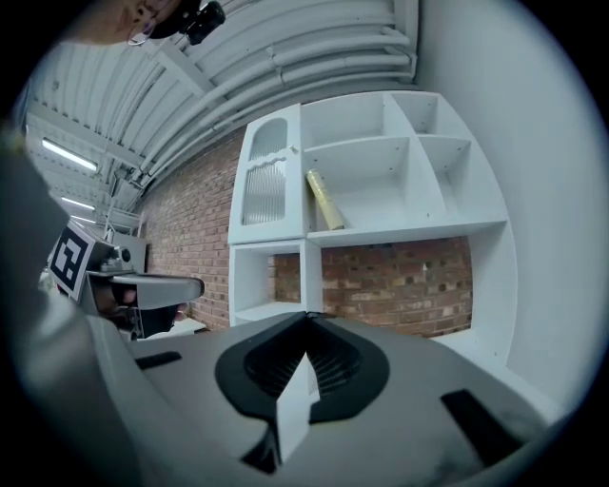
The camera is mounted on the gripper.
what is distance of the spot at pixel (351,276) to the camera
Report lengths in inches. 25.6 inches
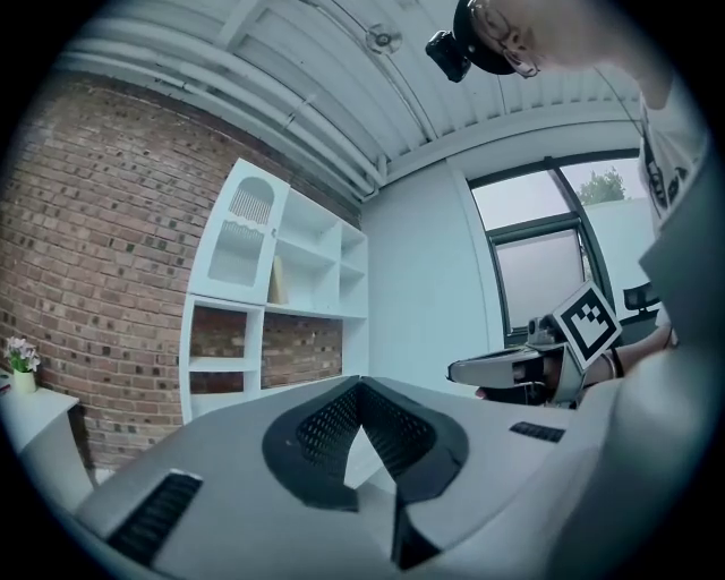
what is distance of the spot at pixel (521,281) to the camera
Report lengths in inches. 43.2 inches
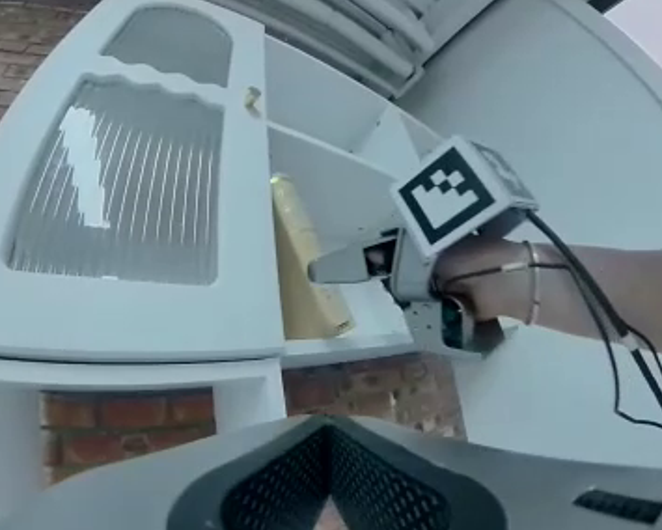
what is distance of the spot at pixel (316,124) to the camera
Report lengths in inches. 29.4 inches
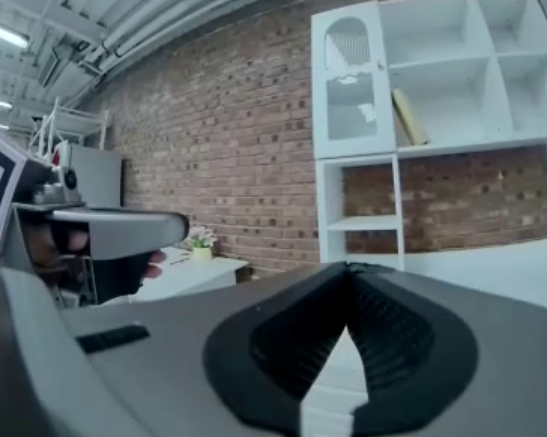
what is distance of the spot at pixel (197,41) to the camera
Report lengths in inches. 61.7 inches
